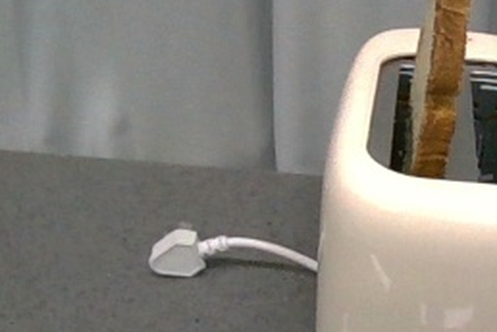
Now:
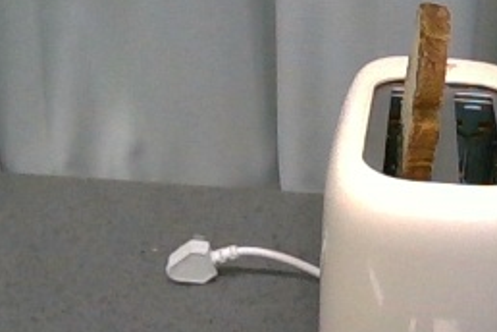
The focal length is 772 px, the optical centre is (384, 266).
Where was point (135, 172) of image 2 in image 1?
[119, 150]
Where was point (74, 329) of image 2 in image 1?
[46, 327]
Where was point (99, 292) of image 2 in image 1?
[75, 285]
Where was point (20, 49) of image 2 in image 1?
out of view
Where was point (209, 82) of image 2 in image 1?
[198, 53]
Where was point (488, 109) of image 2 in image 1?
out of view
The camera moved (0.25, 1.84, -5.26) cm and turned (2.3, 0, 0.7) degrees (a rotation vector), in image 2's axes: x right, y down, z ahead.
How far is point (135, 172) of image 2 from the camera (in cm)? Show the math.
Match in image 1: (119, 150)
Lens distortion: small
Corrected for the turn = (119, 150) rotated by (-2.3, 0, -0.7) degrees = (119, 185)
Parallax in x = 119 - 135 = -16 px
Pixels from centre = 119 - 384 = -265 px
Depth = (focal length * move right - pixels from centre * move ahead) / parallax = (772 * 0.25 - (-265) * (-5.26)) / (-16) = (193 - 1393.9) / (-16) = -1200.9 / (-16) = 75.1 cm
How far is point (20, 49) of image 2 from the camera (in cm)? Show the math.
Match in image 1: out of view, so can't triangulate
Estimated depth ≈ 68.7 cm
